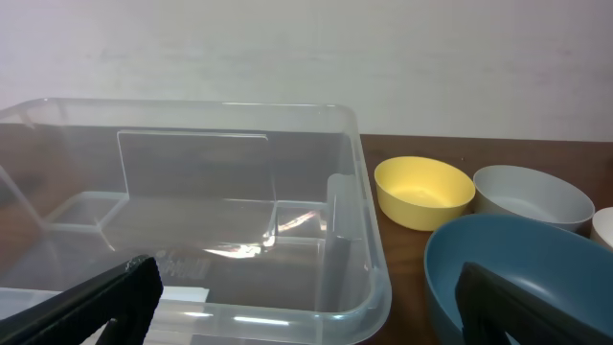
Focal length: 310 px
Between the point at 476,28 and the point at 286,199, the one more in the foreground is the point at 286,199.
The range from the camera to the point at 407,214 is 360 millimetres.
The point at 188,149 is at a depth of 376 millimetres.
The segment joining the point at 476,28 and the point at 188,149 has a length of 477 millimetres.
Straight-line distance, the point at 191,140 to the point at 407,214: 269 millimetres.
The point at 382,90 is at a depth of 551 millimetres.
